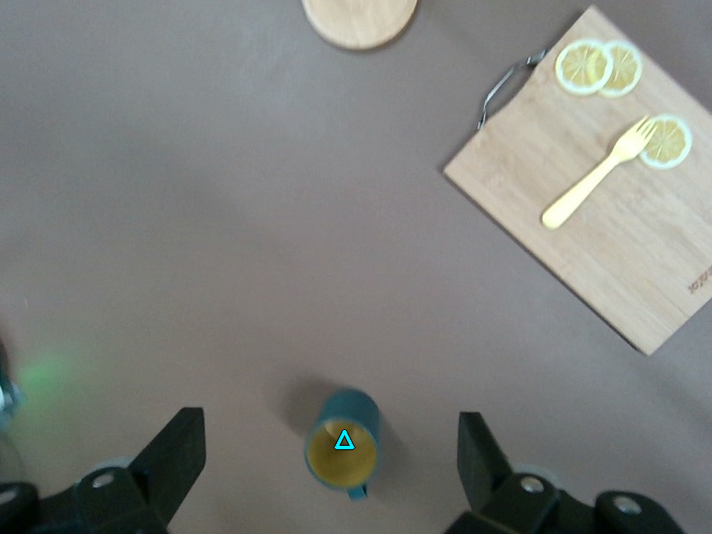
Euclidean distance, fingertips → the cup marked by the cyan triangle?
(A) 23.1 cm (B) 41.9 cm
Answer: (B)
